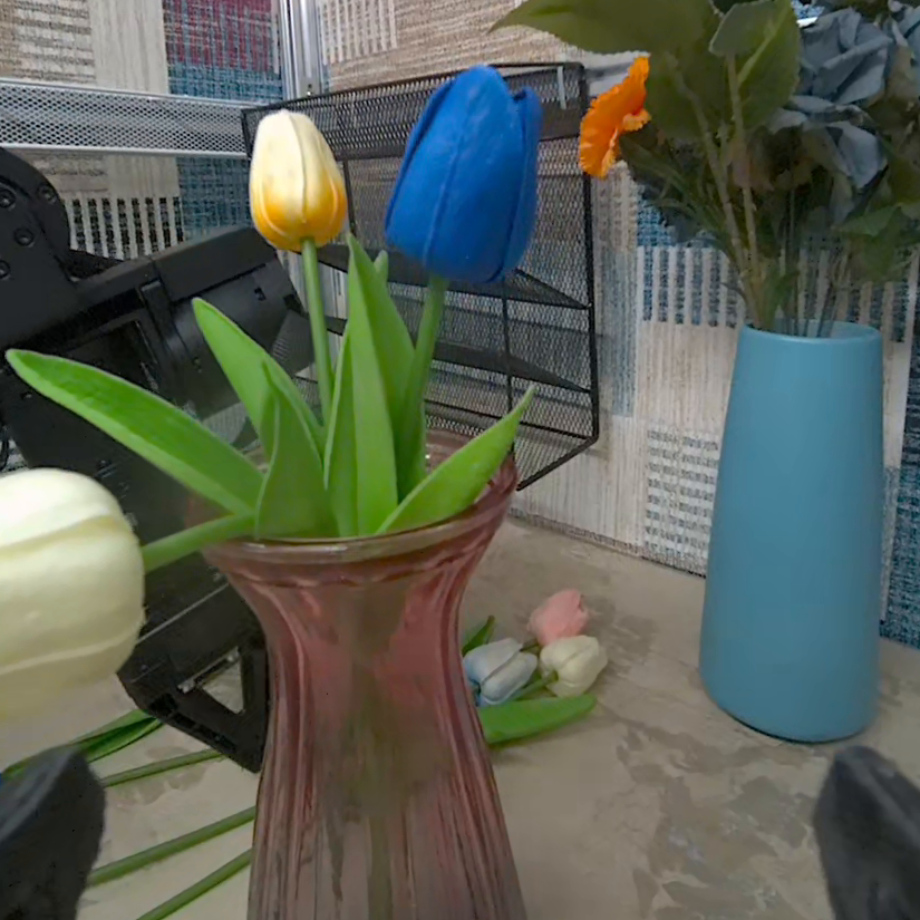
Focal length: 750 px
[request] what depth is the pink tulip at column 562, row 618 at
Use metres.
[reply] Estimated at 0.505 metres.
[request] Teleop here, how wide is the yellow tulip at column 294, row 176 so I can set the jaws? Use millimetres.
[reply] It's about 32 millimetres across.
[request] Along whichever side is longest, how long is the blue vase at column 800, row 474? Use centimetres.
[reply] About 21.1 centimetres.
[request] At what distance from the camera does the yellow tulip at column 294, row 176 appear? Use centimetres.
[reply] Its depth is about 25.4 centimetres.
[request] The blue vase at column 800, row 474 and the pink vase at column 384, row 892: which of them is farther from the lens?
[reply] The blue vase is farther.
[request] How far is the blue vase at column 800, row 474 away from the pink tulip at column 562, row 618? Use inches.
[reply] roughly 7.3 inches
